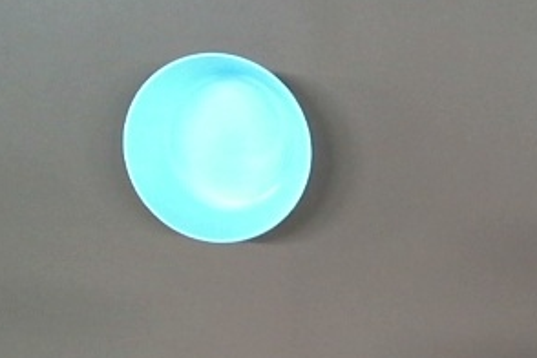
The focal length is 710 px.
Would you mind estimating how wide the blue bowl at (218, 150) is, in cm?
roughly 12 cm
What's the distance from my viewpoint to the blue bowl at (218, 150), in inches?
Maybe 19 in.
